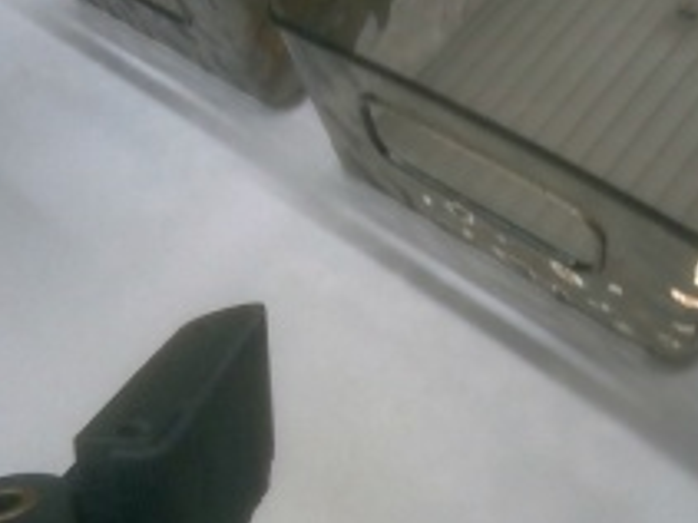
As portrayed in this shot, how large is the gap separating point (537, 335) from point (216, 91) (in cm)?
17.5

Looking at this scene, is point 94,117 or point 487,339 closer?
point 487,339

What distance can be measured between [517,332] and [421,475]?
0.181 ft

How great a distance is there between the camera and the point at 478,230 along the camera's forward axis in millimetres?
232

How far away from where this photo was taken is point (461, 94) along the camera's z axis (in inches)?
11.03

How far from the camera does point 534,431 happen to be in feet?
0.702

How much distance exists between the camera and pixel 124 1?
321 mm

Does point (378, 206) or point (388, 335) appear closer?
point (388, 335)

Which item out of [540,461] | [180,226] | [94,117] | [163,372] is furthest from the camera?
[94,117]

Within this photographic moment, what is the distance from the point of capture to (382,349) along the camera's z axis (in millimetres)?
240

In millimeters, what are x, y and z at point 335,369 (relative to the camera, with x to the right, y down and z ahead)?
(-4, 36, 241)

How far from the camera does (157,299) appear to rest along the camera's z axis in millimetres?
273

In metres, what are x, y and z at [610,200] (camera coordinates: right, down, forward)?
(0.060, -0.014, 0.160)

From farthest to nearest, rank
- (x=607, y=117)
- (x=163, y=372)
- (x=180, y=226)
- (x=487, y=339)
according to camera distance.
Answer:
1. (x=180, y=226)
2. (x=607, y=117)
3. (x=487, y=339)
4. (x=163, y=372)

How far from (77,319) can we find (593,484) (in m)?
0.192

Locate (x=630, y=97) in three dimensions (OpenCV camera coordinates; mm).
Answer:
(104, -61, 260)

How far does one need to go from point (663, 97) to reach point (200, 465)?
0.241 metres

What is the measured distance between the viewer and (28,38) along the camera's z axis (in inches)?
14.29

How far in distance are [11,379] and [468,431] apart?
0.167m

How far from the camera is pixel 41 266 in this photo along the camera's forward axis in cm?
29.4

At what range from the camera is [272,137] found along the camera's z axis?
0.973 feet

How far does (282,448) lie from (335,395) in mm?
24

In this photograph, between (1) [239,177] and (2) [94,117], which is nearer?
(1) [239,177]
